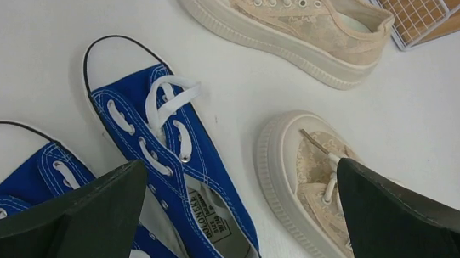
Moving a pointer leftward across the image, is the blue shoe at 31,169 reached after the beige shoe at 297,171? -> yes
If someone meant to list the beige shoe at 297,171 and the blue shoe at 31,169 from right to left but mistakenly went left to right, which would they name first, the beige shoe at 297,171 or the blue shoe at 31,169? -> the blue shoe
